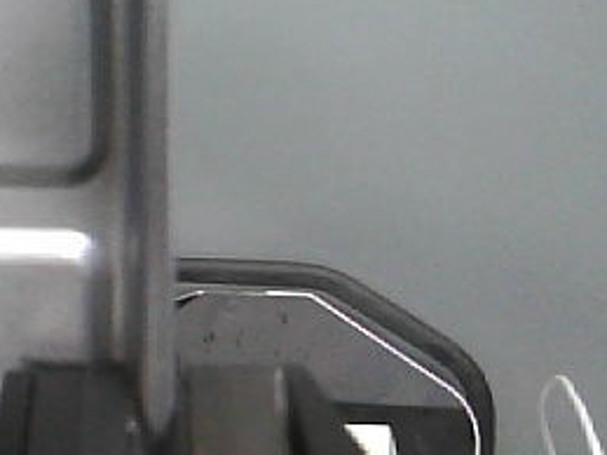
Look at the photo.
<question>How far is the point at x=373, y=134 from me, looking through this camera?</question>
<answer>about 93.9 cm</answer>
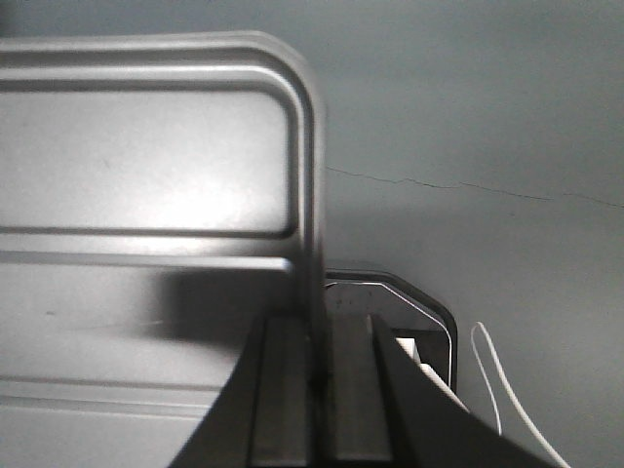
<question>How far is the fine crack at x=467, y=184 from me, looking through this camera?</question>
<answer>about 90.2 cm</answer>
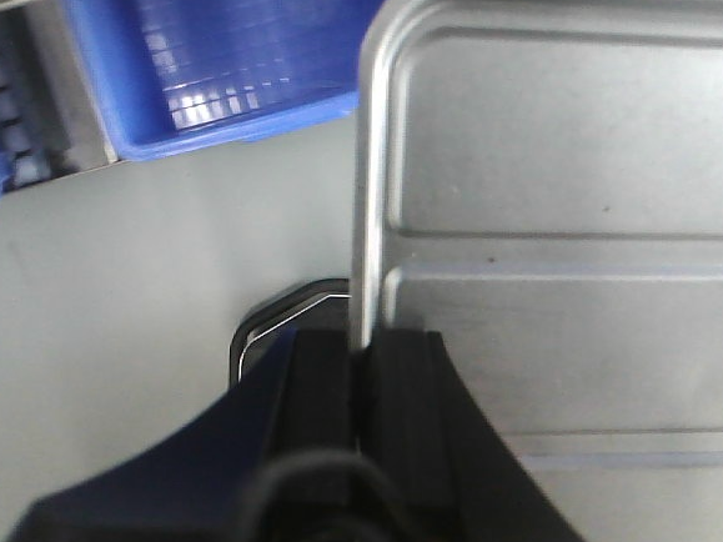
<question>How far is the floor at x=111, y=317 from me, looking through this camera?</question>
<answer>about 89.1 cm</answer>
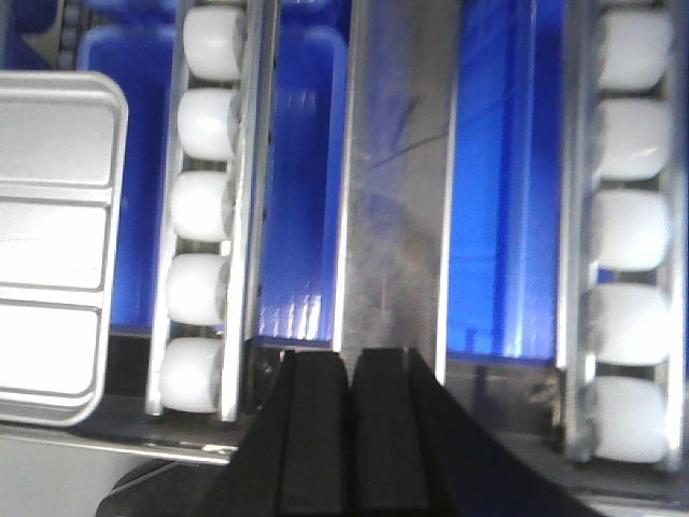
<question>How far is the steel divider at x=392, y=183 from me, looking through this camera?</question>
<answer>about 20.5 cm</answer>
